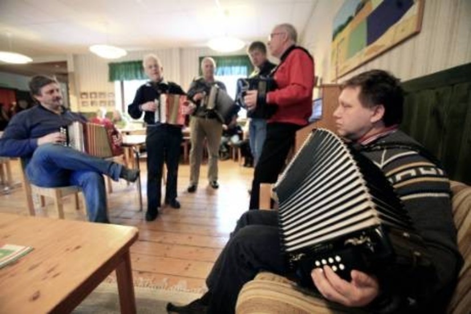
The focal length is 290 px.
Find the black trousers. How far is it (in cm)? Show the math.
Location: (155, 159)
Edges: (154, 211), (166, 125)
Size in pixels = sqrt((166 - 154)**2 + (211 - 125)**2) = 87 px
Physical size ~ 92.2 cm
Depth = focal length * physical size / size in pixels = 290 * 92.2 / 87 = 307.3 cm
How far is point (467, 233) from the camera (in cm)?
120.4
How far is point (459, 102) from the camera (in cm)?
149.6
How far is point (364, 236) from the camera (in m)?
1.104
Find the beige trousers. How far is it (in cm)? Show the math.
Location: (198, 146)
Edges: (197, 185), (206, 118)
Size in pixels = sqrt((206 - 197)**2 + (185 - 118)**2) = 68 px
Physical size ~ 91.3 cm
Depth = focal length * physical size / size in pixels = 290 * 91.3 / 68 = 389.4 cm
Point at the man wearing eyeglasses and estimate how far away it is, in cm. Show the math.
Location: (283, 102)
Edges: (258, 207), (295, 29)
Size in pixels = sqrt((295 - 258)**2 + (207 - 29)**2) = 182 px
Physical size ~ 153.5 cm
Depth = focal length * physical size / size in pixels = 290 * 153.5 / 182 = 244.6 cm
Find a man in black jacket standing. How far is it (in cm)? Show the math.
Location: (158, 135)
Edges: (151, 54), (156, 217)
Size in pixels = sqrt((156 - 151)**2 + (217 - 54)**2) = 163 px
Physical size ~ 170.9 cm
Depth = focal length * physical size / size in pixels = 290 * 170.9 / 163 = 304.1 cm
